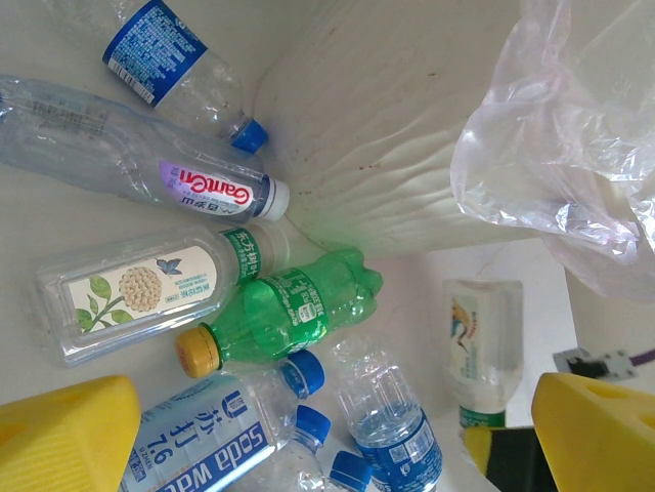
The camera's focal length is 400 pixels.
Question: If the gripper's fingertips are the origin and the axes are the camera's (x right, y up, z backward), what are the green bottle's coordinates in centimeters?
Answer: (-3.2, -0.9, -16.9)

